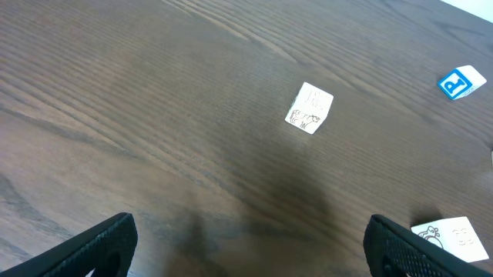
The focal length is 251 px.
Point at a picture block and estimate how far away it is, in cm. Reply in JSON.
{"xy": [309, 108], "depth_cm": 21.7}
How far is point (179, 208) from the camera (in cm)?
18.0
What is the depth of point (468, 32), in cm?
42.9
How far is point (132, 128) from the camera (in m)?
0.203
